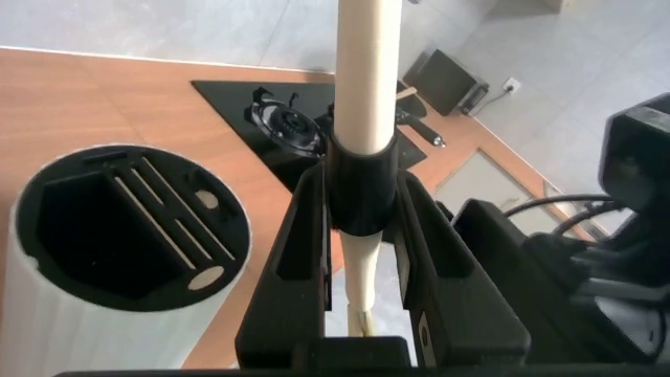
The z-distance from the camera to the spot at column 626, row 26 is 138.2 cm.
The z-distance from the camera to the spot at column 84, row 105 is 47.6 cm.
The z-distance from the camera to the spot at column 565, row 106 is 159.0 cm.
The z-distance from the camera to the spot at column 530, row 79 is 164.7 cm.
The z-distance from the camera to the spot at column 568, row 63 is 155.7 cm.
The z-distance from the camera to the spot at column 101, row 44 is 54.8 cm.
